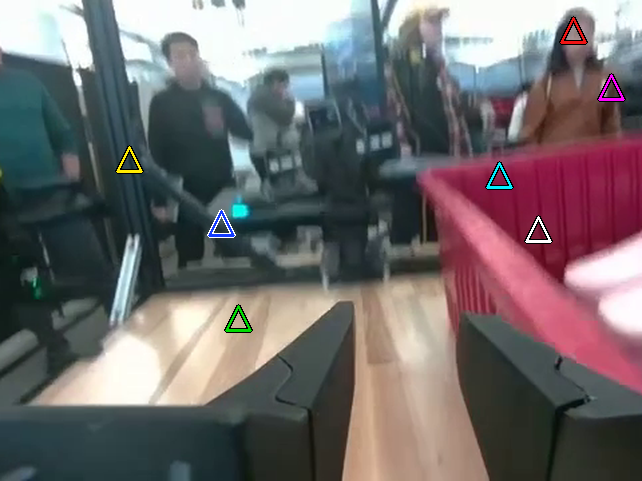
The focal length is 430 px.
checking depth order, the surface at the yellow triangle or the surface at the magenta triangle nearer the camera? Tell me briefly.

The surface at the yellow triangle, it seems.

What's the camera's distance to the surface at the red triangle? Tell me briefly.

It's 2073 mm away.

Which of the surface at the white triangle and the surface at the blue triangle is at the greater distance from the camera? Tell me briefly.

I think the surface at the blue triangle.

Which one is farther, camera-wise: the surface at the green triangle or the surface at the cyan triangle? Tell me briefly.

Looks like the surface at the green triangle.

